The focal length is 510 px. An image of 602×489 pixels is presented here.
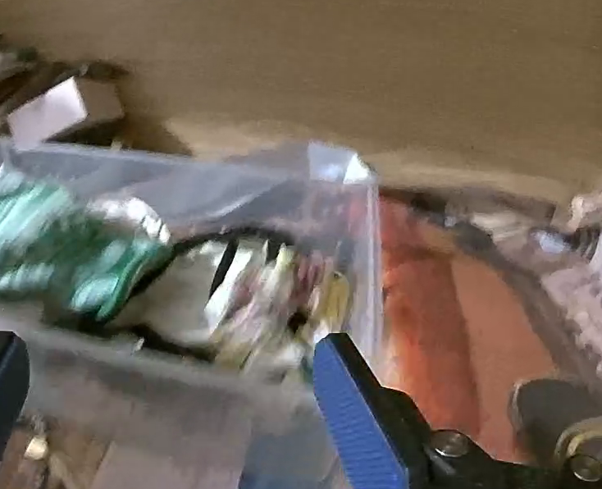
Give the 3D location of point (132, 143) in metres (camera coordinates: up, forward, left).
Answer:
(0.091, 0.430, 0.149)

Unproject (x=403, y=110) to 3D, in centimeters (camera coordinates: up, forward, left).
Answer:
(10.3, 38.8, -8.5)

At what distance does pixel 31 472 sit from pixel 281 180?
0.21 m

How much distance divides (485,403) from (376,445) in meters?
0.21

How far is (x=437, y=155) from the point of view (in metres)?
0.41

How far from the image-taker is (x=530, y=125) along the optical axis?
378 millimetres

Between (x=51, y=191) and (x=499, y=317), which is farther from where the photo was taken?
(x=499, y=317)

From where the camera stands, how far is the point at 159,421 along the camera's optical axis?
19.7 centimetres

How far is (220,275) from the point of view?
0.27m

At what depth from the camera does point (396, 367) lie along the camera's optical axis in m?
0.28

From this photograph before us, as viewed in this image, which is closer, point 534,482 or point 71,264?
point 534,482

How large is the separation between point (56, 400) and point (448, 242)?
312 mm

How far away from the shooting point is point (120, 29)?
0.37 meters

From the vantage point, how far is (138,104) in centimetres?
41.0

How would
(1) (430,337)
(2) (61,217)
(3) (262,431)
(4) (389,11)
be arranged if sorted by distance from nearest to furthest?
(3) (262,431)
(2) (61,217)
(1) (430,337)
(4) (389,11)

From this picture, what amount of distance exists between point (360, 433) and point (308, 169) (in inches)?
13.30

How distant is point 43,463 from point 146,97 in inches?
12.26

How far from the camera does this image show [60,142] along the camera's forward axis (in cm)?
36.3

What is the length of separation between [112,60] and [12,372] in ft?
1.19

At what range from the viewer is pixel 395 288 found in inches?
13.16

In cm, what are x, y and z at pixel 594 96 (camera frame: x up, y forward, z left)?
(11.1, 35.2, -24.8)

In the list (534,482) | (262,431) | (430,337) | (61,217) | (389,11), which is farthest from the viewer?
(389,11)

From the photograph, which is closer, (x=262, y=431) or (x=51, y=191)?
(x=262, y=431)
